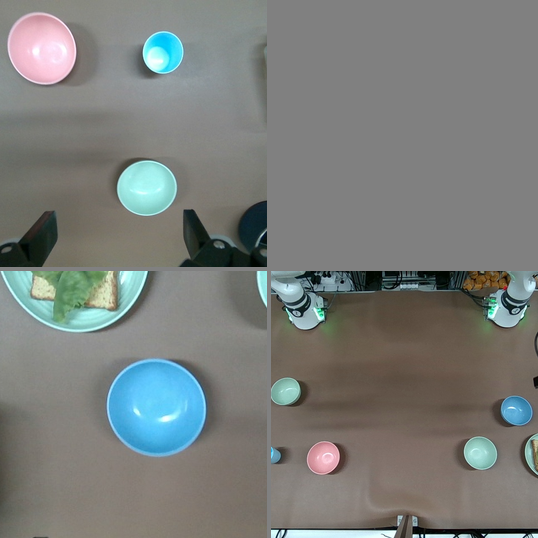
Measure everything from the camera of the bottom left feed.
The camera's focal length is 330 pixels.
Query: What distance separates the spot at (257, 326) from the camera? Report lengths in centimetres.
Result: 44.6
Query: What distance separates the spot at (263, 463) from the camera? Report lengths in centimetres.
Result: 49.2
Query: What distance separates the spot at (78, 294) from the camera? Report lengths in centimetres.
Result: 43.7
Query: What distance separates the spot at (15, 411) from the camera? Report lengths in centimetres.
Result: 54.1
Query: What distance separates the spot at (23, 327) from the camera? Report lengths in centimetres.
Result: 50.4
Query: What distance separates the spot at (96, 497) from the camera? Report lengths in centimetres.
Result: 55.8
